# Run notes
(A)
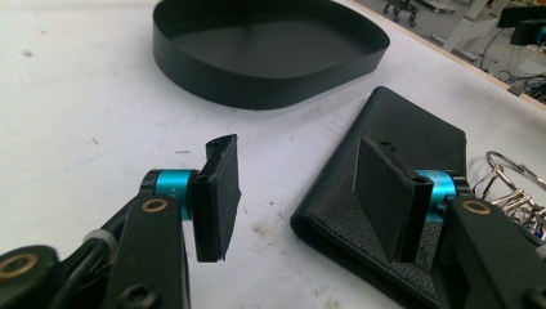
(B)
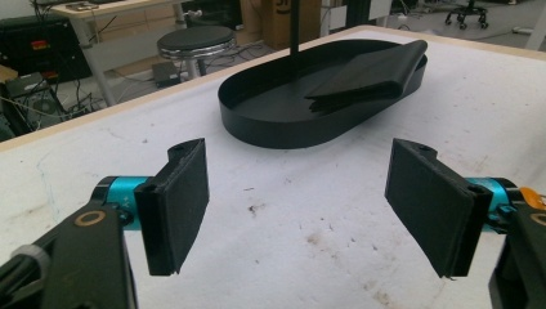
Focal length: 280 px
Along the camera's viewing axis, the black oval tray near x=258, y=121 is 25.4 centimetres out.
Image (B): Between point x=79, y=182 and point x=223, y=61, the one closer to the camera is point x=79, y=182.
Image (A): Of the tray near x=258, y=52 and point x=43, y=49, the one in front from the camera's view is point x=43, y=49.
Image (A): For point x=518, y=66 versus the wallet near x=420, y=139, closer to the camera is the wallet near x=420, y=139.
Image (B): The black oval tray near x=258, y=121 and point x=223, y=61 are 232.3 centimetres apart.
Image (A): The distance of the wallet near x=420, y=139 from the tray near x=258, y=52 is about 17.9 centimetres.
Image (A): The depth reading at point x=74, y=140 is 15.9 centimetres.
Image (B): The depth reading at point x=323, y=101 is 28.3 centimetres.
